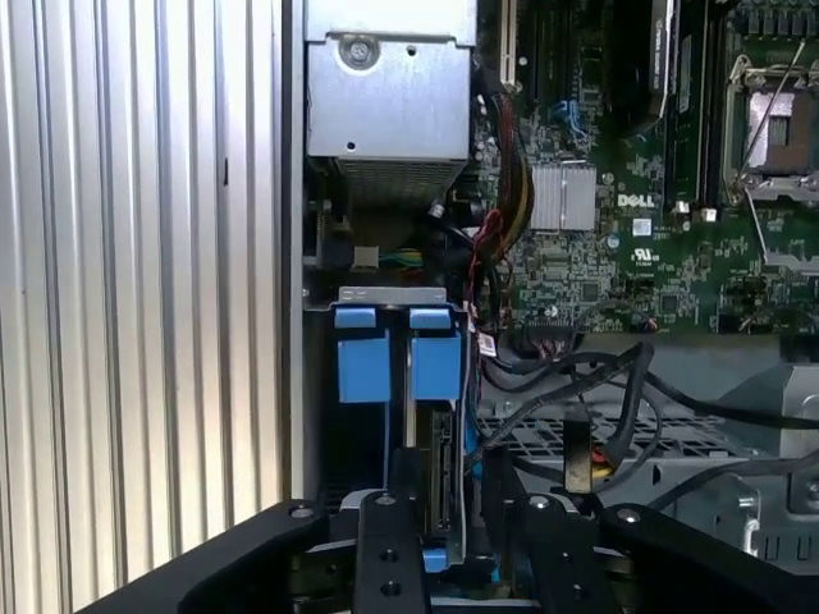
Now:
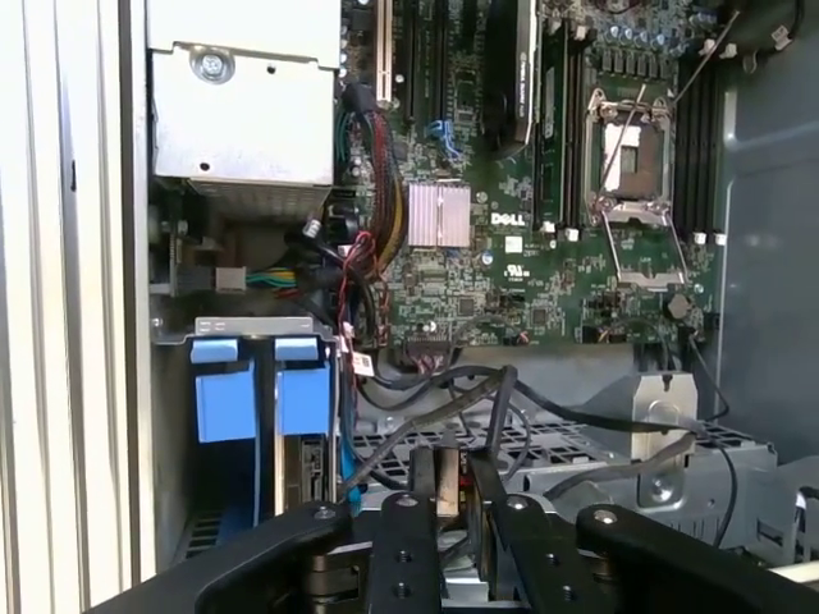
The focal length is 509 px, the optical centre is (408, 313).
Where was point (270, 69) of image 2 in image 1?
[411, 51]
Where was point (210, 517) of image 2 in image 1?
[339, 482]
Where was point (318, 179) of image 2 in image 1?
[455, 154]
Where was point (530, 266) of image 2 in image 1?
[660, 250]
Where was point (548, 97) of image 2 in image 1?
[684, 68]
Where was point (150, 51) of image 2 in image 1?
[306, 43]
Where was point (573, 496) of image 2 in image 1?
[713, 489]
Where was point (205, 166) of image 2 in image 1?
[351, 146]
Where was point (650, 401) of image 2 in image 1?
[805, 395]
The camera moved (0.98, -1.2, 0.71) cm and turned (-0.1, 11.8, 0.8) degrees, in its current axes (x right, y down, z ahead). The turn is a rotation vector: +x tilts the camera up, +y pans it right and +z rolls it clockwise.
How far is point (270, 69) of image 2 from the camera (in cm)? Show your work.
Match in image 1: (411, 51)
Lens distortion: small
With the camera's turn undone = (411, 51) rotated by (0.1, -11.8, -0.8) degrees = (301, 45)
Shift in x = 301 − 270 = 31 px
Pixels from centre = 301 − 408 = -107 px
Depth = (focal length × move right − pixels from centre × move ahead) / shift = (509 × 0.98 − (-107) × 0.71) / 31 = (498.82 − (-75.97)) / 31 = 574.79 / 31 = 18.5 cm
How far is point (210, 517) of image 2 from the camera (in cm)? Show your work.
Match in image 1: (339, 482)
Lens distortion: small
With the camera's turn undone = (339, 482) rotated by (0.1, -11.8, -0.8) degrees = (230, 491)
Shift in y = 491 − 517 = -26 px
Pixels from centre = 491 − 313 = 178 px
Depth = (focal length × move down − pixels from centre × move ahead) / shift = (509 × (-1.2) − 178 × 0.71) / (-26) = (-610.8 − 126.38) / (-26) = -737.18 / (-26) = 28.4 cm
